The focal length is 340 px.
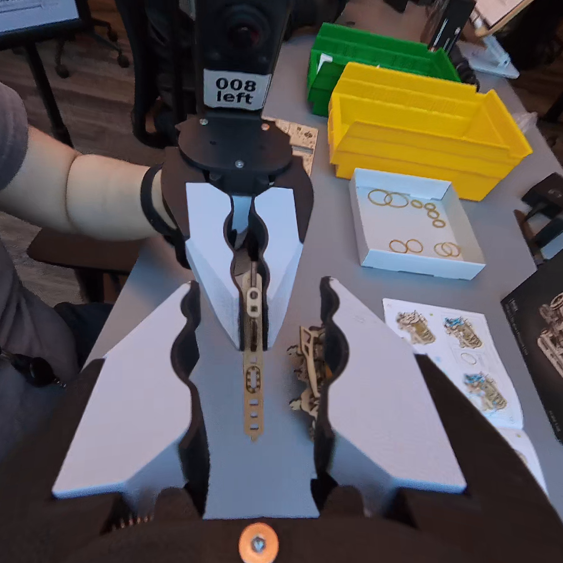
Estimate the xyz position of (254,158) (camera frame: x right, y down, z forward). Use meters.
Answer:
(-0.018, -0.075, 0.216)

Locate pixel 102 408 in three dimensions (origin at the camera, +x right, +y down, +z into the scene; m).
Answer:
(-0.041, 0.029, 0.073)

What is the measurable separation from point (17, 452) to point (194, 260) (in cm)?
12.2

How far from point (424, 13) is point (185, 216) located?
165.4cm

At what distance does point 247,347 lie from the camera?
0.525ft

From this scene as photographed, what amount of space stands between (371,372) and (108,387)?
0.07m

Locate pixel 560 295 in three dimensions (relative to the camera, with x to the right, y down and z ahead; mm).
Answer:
(314, 18, 397)

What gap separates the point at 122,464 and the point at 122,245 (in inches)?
21.49

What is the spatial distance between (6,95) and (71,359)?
0.29m

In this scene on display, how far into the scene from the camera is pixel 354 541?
0.05 meters

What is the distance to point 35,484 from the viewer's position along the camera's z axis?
0.06 m

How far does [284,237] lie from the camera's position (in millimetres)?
192

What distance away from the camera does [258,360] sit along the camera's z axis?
158mm

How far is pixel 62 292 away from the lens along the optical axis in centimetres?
117.3

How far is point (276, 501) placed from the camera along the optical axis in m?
0.28

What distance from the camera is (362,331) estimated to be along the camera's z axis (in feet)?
0.33

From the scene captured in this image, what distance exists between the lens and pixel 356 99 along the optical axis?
68.6 cm

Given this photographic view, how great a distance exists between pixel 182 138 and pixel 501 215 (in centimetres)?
60.2
